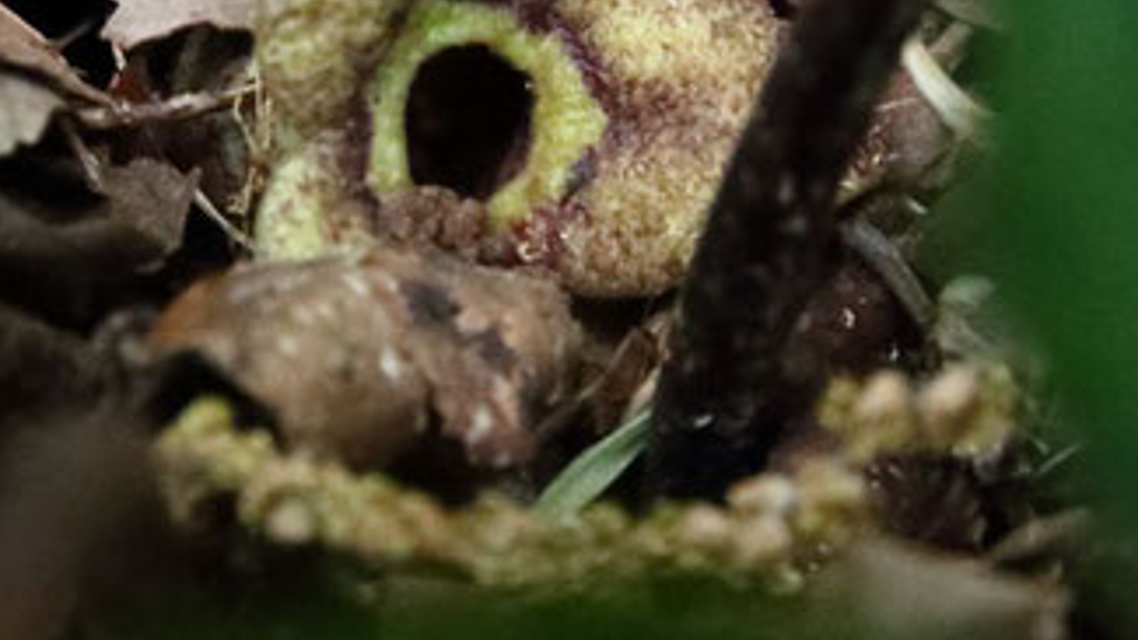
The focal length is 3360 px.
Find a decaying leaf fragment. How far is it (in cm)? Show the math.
Position in the image: (383, 351)
Endpoints: (155, 330), (576, 368)
Size in pixels = sqrt((576 - 155)**2 + (368 - 330)**2) = 423 px
Physical size ~ 2.4 cm
Depth = focal length * physical size / size in pixels = 3360 * 2.4 / 423 = 19.1 cm
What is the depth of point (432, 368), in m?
0.190
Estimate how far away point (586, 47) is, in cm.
21.8
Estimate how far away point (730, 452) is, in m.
0.190
